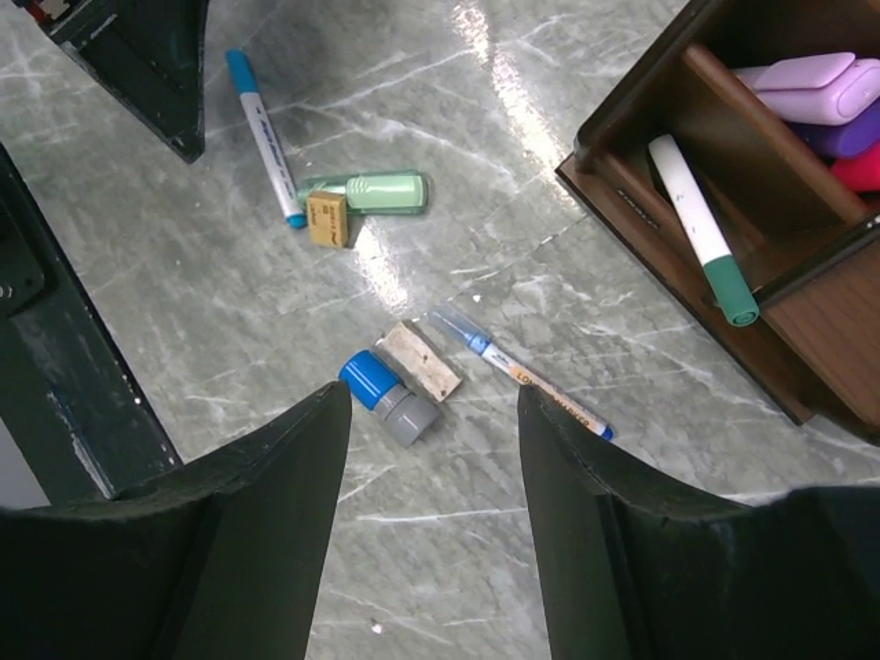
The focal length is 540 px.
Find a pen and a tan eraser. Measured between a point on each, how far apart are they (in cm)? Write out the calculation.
Pen: at (237, 61), depth ~ 35.2 cm
Tan eraser: at (404, 347), depth ~ 34.3 cm
Gap in the image plane ~ 21.8 cm
Depth gap = 35.2 - 34.3 = 0.9 cm
Total distance = sqrt(gap in the image plane**2 + depth gap**2) = sqrt(21.8**2 + 0.9**2) = 21.8 cm
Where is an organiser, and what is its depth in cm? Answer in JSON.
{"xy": [799, 233], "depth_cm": 24.3}
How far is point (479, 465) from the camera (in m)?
0.35
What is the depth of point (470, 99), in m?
0.33
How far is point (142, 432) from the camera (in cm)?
40.5
